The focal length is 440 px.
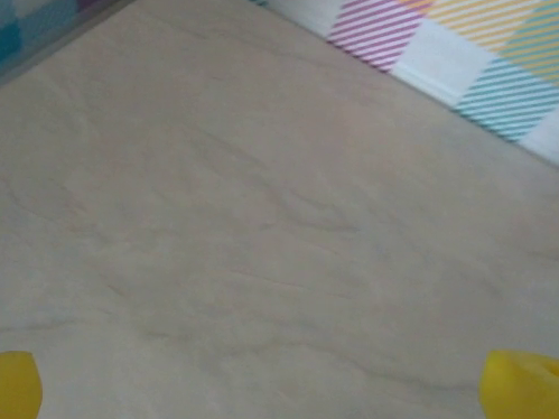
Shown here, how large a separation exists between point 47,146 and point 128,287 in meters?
0.14

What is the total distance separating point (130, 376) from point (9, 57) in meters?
0.36

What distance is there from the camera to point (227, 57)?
468 millimetres

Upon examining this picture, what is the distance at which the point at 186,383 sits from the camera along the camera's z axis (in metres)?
0.28

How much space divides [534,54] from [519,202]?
0.15 m

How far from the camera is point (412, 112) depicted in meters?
0.51

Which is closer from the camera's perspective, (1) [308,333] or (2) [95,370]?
(2) [95,370]

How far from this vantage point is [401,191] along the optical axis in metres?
0.43

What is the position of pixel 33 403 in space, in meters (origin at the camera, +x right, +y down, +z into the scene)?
(-0.052, 0.041, 0.089)

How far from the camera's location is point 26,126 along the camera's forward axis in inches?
13.66

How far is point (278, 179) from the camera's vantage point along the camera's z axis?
396mm

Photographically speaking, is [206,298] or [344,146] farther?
[344,146]

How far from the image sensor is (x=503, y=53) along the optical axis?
1.568 feet

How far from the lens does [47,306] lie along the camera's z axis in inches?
10.94

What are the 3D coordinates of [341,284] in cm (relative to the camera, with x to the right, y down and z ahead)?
(4.9, 6.0, 35.5)

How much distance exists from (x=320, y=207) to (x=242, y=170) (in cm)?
7.7

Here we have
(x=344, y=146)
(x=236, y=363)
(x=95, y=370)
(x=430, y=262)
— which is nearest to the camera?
(x=95, y=370)
